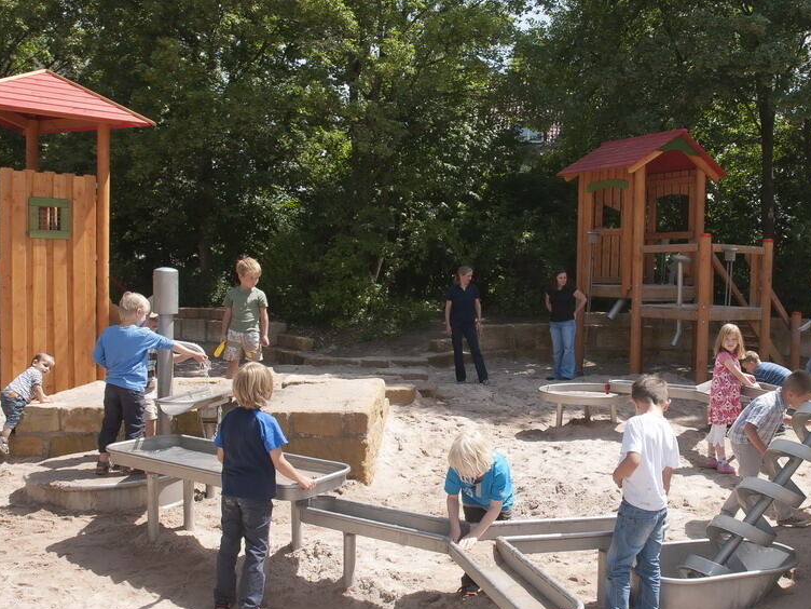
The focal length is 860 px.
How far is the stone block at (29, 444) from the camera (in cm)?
655.9
